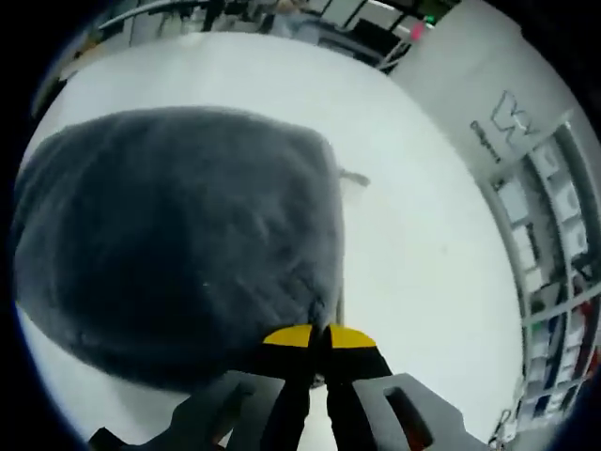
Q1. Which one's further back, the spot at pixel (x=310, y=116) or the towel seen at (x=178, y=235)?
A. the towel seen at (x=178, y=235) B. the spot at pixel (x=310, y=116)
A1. B

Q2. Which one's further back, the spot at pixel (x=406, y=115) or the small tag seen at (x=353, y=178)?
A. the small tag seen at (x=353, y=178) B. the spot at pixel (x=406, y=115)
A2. B

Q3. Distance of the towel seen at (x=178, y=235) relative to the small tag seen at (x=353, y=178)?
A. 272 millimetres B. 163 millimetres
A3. B

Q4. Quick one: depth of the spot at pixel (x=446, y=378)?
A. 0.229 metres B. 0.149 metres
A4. B

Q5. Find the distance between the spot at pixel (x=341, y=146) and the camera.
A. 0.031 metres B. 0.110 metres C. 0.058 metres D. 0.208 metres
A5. D

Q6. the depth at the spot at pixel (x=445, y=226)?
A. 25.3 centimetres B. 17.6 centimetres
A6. A

